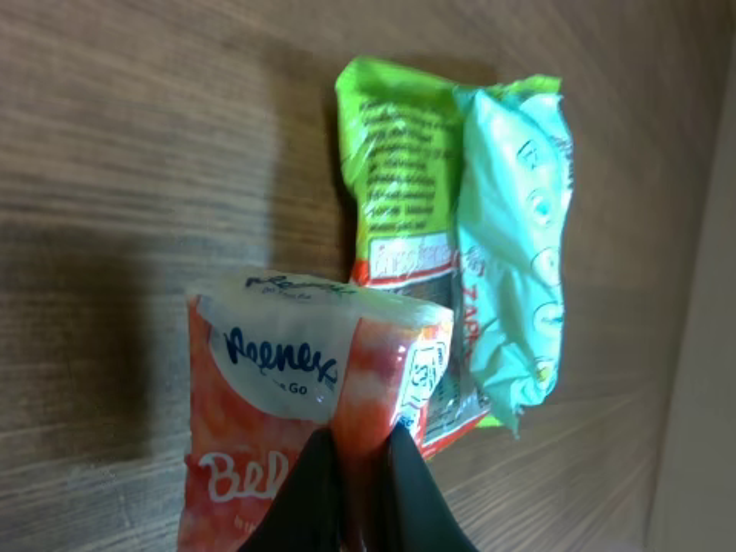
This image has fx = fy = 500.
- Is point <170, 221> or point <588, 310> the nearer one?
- Going with point <170, 221>.
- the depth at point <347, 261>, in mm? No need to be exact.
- It's 182 mm away.
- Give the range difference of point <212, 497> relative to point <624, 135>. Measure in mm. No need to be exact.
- Just about -296 mm.
